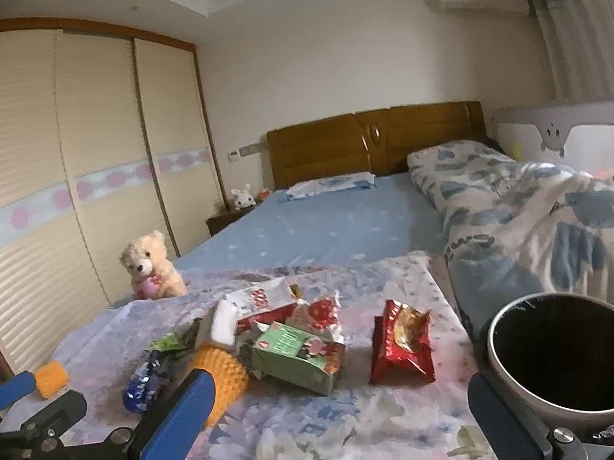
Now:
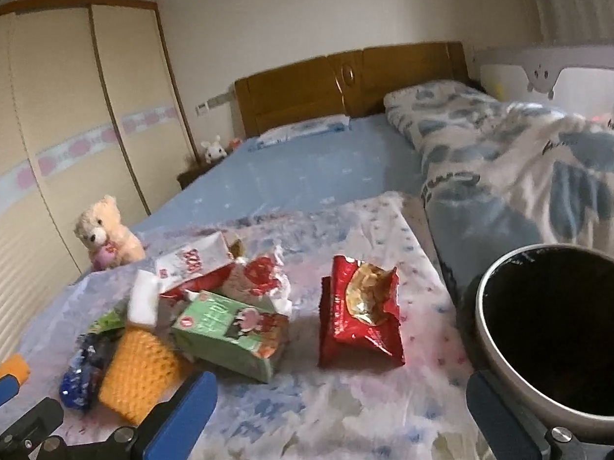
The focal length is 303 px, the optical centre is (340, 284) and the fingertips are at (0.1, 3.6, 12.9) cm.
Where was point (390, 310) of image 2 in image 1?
[425, 341]
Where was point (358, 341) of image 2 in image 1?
[402, 362]
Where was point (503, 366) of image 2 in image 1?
[508, 380]
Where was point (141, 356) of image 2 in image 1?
[219, 370]
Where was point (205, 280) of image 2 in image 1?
[271, 314]
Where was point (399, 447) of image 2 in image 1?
[433, 435]
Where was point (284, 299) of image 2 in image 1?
[338, 334]
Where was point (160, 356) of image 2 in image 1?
[236, 371]
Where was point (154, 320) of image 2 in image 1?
[232, 341]
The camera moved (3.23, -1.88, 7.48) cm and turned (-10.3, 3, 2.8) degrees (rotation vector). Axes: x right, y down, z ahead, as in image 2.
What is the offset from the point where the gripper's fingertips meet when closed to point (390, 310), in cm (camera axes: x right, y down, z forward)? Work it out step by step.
Same point in image 1: (425, 341)
Lens distortion: too large to triangulate
Estimated depth ≈ 21.7 cm
Right of the camera = (x − centre x) × depth / focal length = (390 − 340) × 21.7 / 303 = 3.6 cm
Down from the camera = (y − centre y) × depth / focal length = (310 − 284) × 21.7 / 303 = 1.9 cm
From the fingertips = (right, down, depth) − fingertips = (3.6, 1.9, 21.7) − (0.1, 3.6, 12.9) = (3.5, -1.7, 8.8) cm
Between the fingers? no
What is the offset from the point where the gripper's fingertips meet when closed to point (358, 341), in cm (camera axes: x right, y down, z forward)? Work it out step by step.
Same point in image 1: (402, 362)
Lens distortion: too large to triangulate
Estimated depth ≈ 20.4 cm
Right of the camera = (x − centre x) × depth / focal length = (358 − 340) × 20.4 / 303 = 1.2 cm
Down from the camera = (y − centre y) × depth / focal length = (341 − 284) × 20.4 / 303 = 3.8 cm
From the fingertips = (right, down, depth) − fingertips = (1.2, 3.8, 20.4) − (0.1, 3.6, 12.9) = (1.1, 0.2, 7.5) cm
Between the fingers? no
